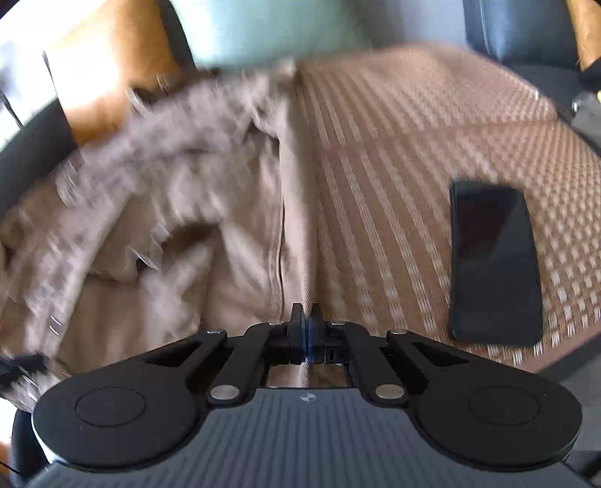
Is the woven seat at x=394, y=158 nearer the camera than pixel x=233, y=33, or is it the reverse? The woven seat at x=394, y=158 is nearer the lens.
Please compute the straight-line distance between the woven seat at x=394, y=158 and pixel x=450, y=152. About 0.065 m, straight-line.
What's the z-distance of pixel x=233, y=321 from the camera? Estimated at 0.210 m.
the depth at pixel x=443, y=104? The camera is 0.308 m from pixel x=443, y=104.
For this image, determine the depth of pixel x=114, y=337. Estimated at 0.223 m.
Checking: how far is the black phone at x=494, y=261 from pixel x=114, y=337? Approximately 0.352 m.
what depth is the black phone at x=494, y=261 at Around 0.182 m.
